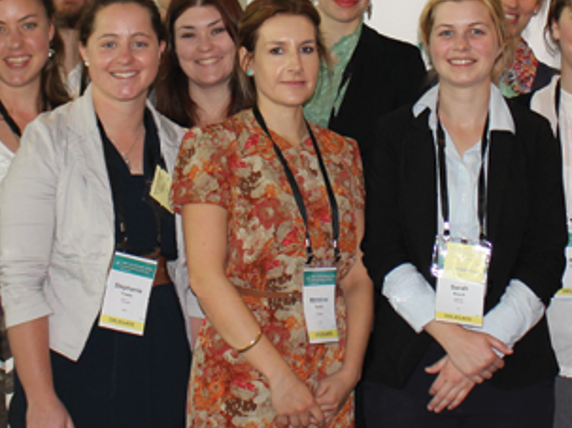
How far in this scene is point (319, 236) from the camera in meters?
2.18

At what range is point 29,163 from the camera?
86.2 inches

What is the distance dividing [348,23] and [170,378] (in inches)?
50.4

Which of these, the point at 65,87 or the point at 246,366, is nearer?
the point at 246,366

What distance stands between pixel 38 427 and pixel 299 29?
1.08 metres

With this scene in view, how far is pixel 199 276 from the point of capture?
2.12 metres

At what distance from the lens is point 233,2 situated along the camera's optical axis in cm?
250

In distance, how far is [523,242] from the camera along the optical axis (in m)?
2.29

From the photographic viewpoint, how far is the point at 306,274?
2.13 metres

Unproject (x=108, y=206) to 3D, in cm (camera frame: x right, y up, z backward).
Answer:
(-41, 2, -219)

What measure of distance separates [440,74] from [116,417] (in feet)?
3.70

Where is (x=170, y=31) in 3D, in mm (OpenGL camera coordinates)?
(-300, 476, -2494)

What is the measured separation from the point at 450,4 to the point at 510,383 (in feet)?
3.03

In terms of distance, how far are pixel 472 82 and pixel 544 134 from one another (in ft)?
0.74

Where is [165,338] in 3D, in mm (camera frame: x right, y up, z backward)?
(-279, -288, -2206)

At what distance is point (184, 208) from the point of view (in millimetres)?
2150

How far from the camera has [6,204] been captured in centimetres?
217

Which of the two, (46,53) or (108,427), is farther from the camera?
(46,53)

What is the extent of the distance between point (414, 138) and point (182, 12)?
682mm

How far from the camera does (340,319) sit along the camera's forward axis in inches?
88.4
